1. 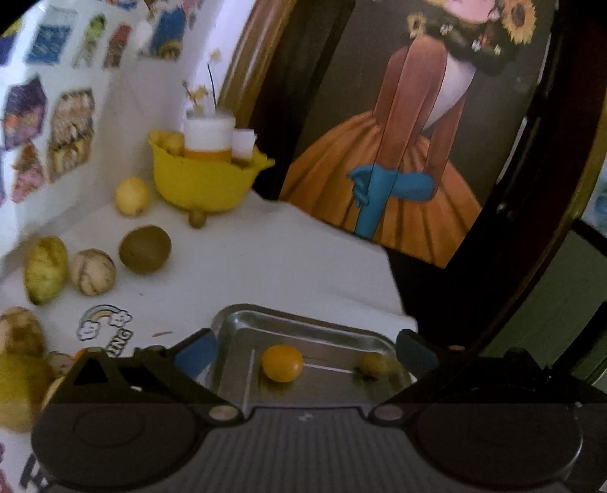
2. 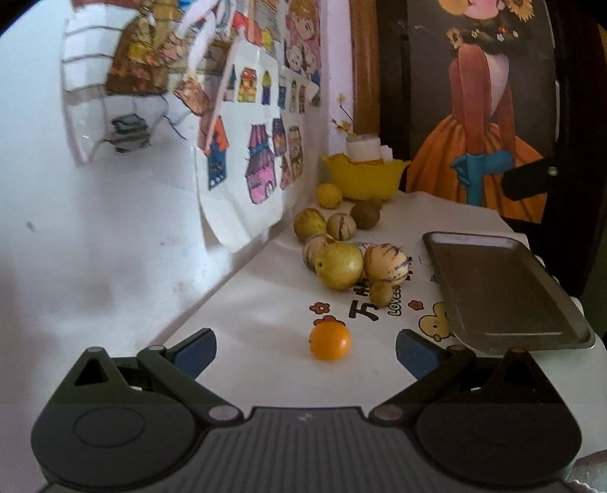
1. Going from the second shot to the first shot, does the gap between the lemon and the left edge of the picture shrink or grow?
shrink
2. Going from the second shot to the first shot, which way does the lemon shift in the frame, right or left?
left
